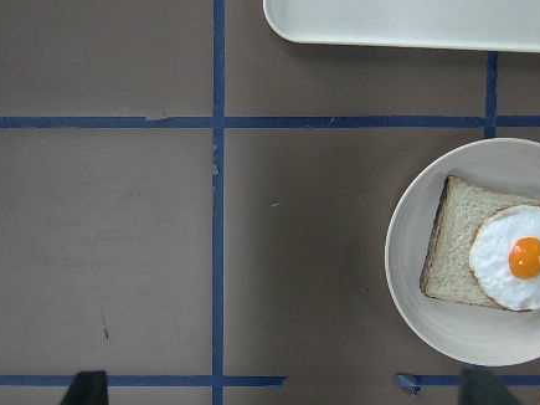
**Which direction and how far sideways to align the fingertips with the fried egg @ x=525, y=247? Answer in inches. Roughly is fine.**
9 inches to the right

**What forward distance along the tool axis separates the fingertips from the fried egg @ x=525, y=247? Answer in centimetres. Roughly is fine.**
33 centimetres

